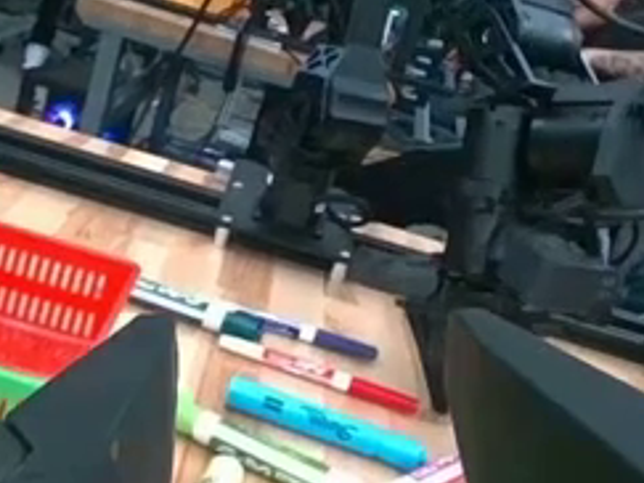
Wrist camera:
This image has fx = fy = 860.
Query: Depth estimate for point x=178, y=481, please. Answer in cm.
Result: 43.7
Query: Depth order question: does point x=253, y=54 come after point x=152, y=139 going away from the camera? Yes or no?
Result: No.
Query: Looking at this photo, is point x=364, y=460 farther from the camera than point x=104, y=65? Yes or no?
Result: No.
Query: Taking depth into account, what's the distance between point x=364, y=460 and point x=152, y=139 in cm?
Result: 245.4
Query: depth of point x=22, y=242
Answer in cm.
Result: 51.4
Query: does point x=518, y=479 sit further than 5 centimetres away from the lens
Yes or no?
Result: Yes.
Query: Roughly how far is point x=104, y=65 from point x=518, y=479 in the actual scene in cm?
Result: 207.7
